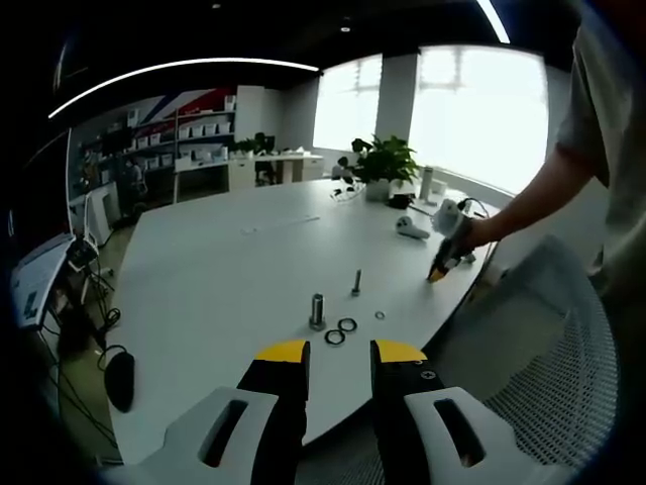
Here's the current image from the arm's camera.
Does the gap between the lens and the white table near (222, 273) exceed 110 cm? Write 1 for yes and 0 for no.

0

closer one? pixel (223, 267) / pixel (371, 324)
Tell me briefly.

Pixel (371, 324) is closer to the camera.

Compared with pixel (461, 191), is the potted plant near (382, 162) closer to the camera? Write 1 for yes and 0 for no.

1

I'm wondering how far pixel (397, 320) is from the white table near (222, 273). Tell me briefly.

About 40.6 cm.

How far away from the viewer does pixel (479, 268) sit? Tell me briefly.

58.3 cm, roughly.

